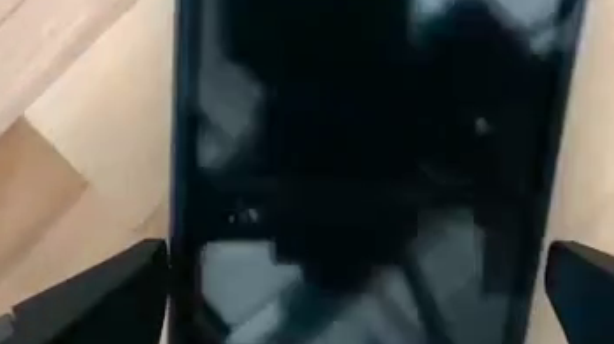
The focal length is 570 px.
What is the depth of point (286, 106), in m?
0.099
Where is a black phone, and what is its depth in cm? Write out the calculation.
Pixel: (376, 125)
Edges: (174, 133), (558, 147)
Size in the image = sqrt((558 - 174)**2 + (147 - 133)**2) = 384 px
Real size ~ 6.8 cm
Depth = focal length * real size / size in the image = 570 * 6.8 / 384 = 10.1 cm
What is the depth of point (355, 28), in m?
0.096
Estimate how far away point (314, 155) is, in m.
0.101
